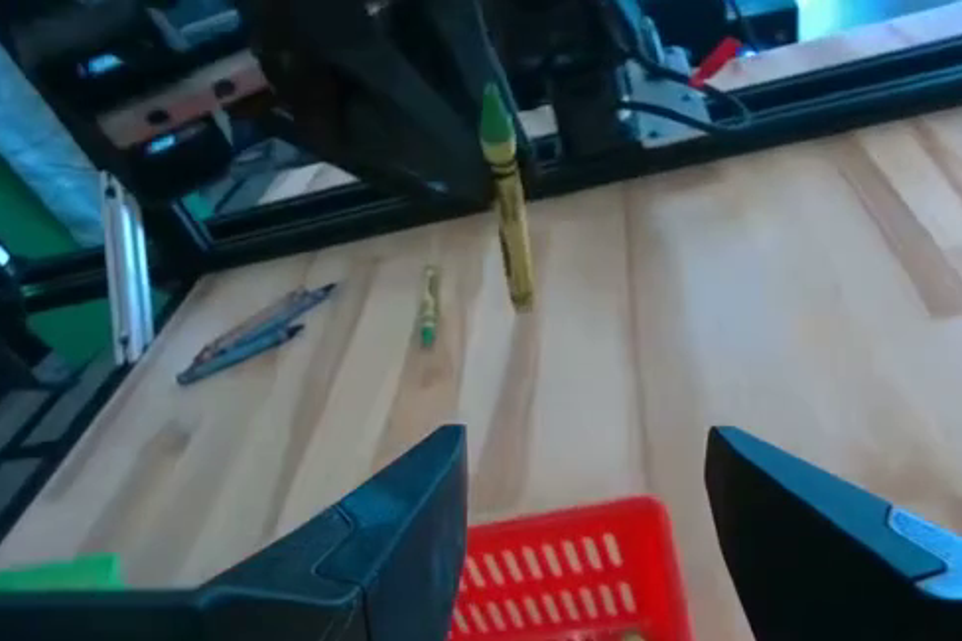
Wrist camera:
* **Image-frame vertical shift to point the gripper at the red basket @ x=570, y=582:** down
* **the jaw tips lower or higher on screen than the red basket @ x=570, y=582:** higher
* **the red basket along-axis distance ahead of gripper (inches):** 3.4
